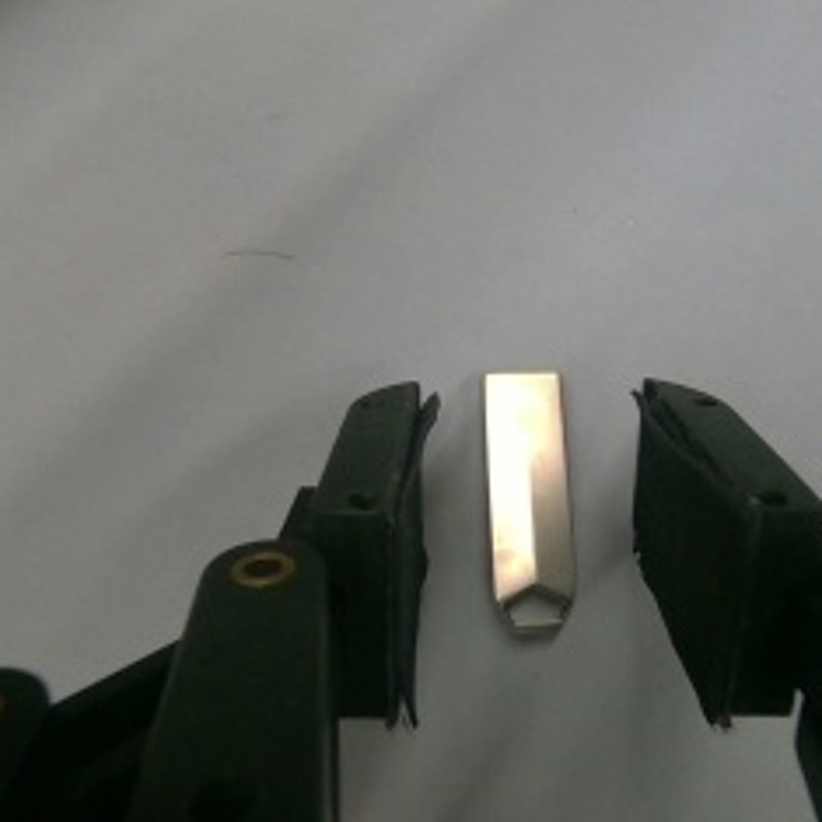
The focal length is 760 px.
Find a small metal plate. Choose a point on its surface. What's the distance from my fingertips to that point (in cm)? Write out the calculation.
Where the fingertips would meet: at (516, 453), depth ≈ 11.4 cm
Small metal plate: at (519, 393), depth ≈ 11.7 cm
Forward = object depth - fingertip depth = 11.7 - 11.4 = 0.3 cm
Right of the fingertips ≈ 0.1 cm
Down from the fingertips ≈ -0.9 cm
Straight-line distance = √(forward² + right² + down²) = √(0.3² + 0.1² + (-0.9)²) = 1.0 cm
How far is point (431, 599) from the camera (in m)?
0.109
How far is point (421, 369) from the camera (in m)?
0.120
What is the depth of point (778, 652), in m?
0.072
